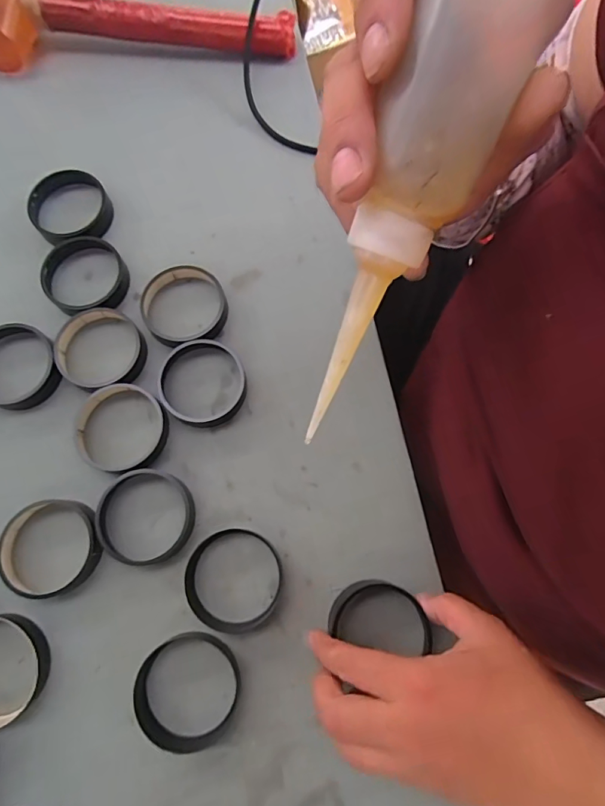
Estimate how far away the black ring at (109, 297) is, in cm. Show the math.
Edges: (39, 276), (130, 276)
Real size ≈ 7.6 cm
Apparent size = 130 − 39 = 91 px
Focal length ≈ 450 px
Distance from the camera = focal length × real size / apparent size = 450 × 7.6 / 91 = 37.6 cm
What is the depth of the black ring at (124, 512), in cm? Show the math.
Edges: (95, 518), (195, 518)
Real size ≈ 7.5 cm
Apparent size = 195 − 95 = 100 px
Distance from the camera = focal length × real size / apparent size = 450 × 7.5 / 100 = 33.8 cm
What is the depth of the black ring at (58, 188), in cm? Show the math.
Edges: (26, 208), (113, 208)
Real size ≈ 7.7 cm
Apparent size = 113 − 26 = 87 px
Distance from the camera = focal length × real size / apparent size = 450 × 7.7 / 87 = 39.8 cm
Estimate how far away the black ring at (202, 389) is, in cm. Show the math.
Edges: (157, 384), (247, 384)
Real size ≈ 7.2 cm
Apparent size = 247 − 157 = 90 px
Distance from the camera = focal length × real size / apparent size = 450 × 7.2 / 90 = 36.0 cm
